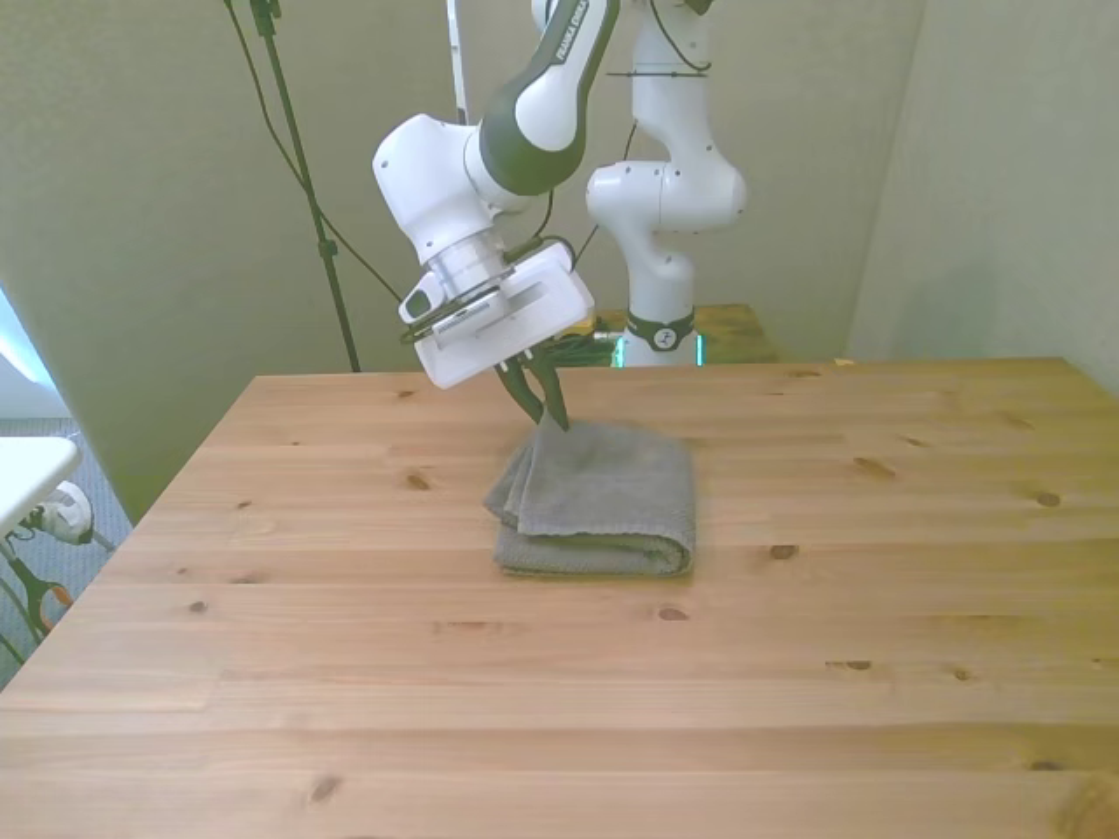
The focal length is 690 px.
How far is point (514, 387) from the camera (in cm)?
74.7
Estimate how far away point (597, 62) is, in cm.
67.2
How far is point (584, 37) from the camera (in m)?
0.667
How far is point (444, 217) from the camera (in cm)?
67.6
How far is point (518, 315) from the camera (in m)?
0.710
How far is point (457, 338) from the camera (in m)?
0.738
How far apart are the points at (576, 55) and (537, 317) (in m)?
0.251
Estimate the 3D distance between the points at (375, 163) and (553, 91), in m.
0.189
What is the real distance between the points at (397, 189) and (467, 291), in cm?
11.7
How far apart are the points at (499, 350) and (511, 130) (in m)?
0.218
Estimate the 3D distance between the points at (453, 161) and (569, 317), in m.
0.192
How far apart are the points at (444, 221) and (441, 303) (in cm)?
8.2
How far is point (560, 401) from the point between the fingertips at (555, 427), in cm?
3.1
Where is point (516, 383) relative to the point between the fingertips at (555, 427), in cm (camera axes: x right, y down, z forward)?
-4.1, -4.7, -1.8
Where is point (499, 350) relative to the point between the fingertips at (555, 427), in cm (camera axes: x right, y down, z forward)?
-5.9, -8.2, -3.4
